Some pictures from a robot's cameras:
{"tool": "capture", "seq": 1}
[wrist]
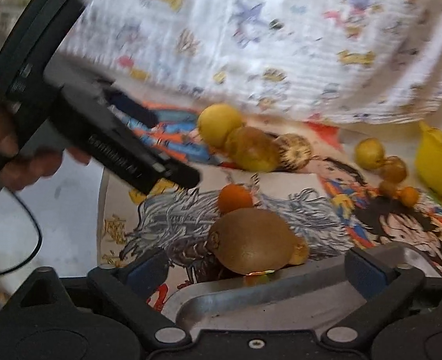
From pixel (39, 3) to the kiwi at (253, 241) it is nineteen centimetres.
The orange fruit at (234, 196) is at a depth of twenty-six centimetres.
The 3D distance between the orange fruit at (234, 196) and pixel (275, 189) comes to eight centimetres.
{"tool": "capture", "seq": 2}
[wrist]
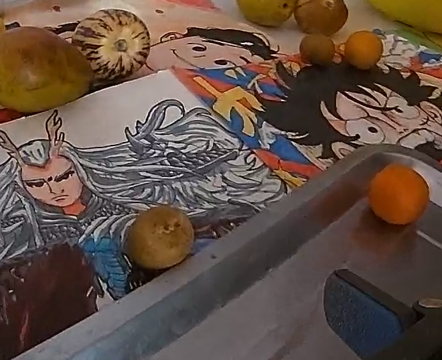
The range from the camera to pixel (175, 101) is thirty centimetres.
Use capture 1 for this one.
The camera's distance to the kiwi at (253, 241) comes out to nineteen centimetres.
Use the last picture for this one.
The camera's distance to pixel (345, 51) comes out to thirty-nine centimetres.
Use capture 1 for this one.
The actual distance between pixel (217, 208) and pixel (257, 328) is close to twelve centimetres.
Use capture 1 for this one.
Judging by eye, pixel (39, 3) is ten centimetres from the camera.
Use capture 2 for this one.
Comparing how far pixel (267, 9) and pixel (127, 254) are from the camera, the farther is pixel (267, 9).
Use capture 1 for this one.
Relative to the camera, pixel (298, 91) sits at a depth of forty-one centimetres.
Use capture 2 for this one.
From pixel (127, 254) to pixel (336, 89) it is twenty-two centimetres.
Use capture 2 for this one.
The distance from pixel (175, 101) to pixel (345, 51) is seventeen centimetres.
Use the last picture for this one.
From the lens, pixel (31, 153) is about twenty-five centimetres away.
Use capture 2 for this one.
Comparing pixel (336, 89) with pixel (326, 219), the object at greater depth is pixel (336, 89).
